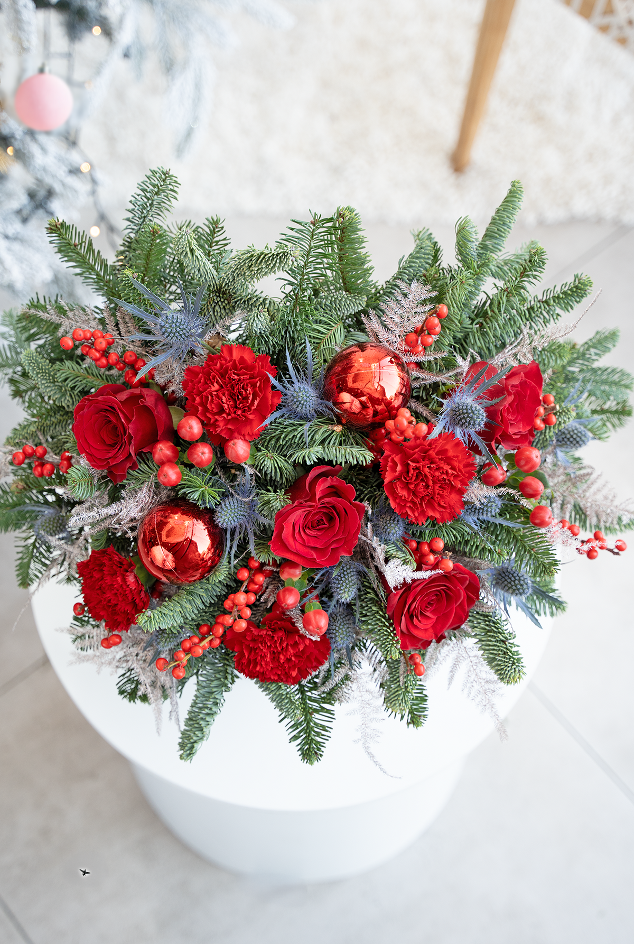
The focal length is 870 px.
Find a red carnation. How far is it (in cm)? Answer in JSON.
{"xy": [277, 650], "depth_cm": 59.2}
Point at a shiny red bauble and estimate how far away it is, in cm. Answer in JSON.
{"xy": [367, 384], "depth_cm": 59.0}
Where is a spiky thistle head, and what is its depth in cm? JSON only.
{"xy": [170, 324], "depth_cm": 58.6}
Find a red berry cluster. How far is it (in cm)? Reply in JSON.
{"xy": [105, 358], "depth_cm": 61.9}
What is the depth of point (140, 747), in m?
0.732
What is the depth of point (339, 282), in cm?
62.7
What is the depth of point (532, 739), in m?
1.127
